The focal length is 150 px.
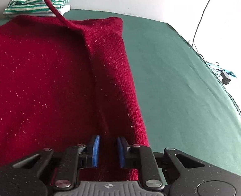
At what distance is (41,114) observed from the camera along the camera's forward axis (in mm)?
171

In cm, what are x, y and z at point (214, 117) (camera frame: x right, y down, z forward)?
(17.1, 3.3, 24.1)

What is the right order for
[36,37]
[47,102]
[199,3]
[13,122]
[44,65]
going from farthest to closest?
[199,3], [36,37], [44,65], [47,102], [13,122]

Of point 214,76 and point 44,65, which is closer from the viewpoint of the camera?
point 44,65

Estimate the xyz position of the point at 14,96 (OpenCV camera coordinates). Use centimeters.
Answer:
(-14.8, -0.2, 17.8)

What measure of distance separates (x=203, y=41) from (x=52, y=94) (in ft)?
2.849

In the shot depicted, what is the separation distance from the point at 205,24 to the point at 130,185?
0.905m

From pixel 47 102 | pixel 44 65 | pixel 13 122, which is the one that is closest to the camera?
pixel 13 122

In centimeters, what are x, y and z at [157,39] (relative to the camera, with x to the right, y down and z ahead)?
(12.2, -19.0, 46.5)

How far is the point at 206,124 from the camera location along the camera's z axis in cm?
22.2

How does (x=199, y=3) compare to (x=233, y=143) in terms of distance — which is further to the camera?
(x=199, y=3)

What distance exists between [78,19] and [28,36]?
0.228 m

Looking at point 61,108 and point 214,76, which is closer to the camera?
point 61,108

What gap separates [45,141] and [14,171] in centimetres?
10.1

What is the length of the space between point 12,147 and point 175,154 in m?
0.154

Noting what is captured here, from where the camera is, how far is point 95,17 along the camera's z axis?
1.730ft

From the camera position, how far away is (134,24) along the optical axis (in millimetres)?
538

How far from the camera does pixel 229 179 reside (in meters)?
0.049

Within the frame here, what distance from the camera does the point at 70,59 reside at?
0.263 m

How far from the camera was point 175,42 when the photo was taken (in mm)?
489

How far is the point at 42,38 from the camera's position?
0.307 metres

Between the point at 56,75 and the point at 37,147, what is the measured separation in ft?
0.416

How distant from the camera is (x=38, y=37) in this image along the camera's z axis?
12.20 inches
